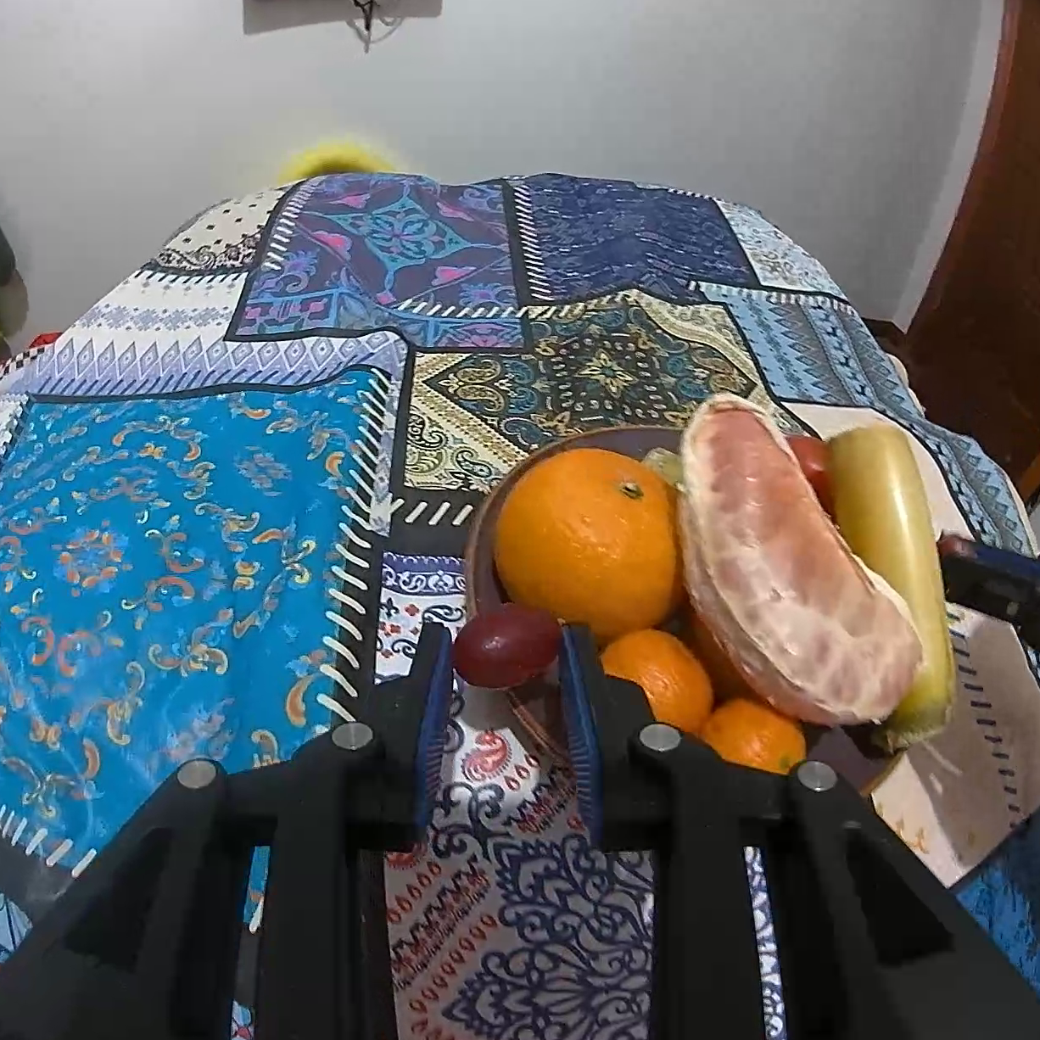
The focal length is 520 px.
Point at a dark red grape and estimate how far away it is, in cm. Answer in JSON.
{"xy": [506, 645], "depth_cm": 12.2}
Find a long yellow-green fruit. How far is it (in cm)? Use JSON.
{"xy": [882, 515], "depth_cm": 14.3}
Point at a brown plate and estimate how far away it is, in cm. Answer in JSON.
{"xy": [533, 702], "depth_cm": 14.0}
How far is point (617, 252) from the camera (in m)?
0.379
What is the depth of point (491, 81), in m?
0.855
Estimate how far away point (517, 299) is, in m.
0.353
